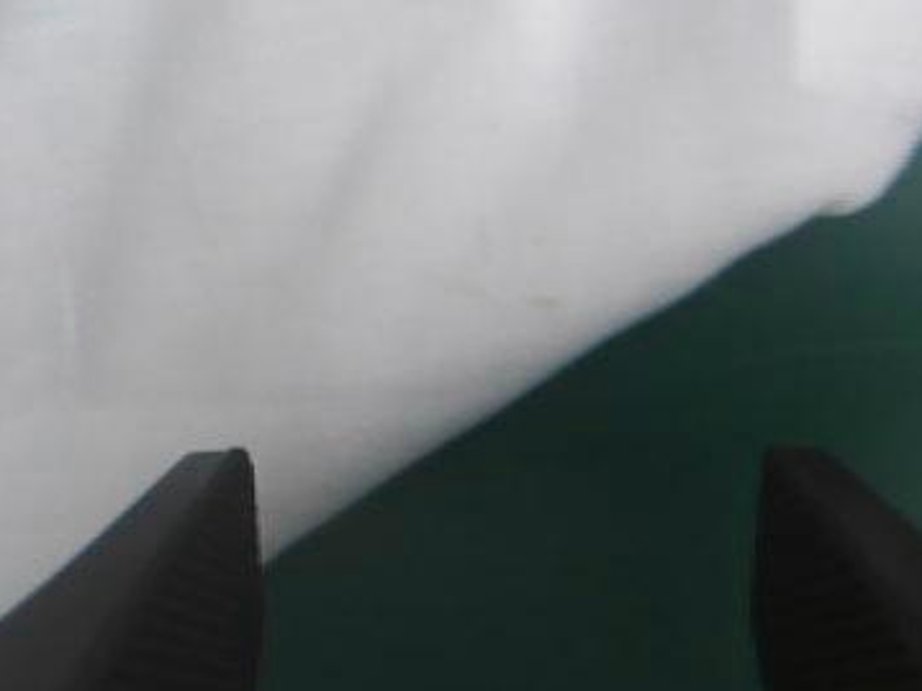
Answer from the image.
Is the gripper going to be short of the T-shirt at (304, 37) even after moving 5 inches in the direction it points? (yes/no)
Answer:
no
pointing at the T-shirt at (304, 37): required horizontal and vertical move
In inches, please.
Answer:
0.9 inches left, 1.5 inches up
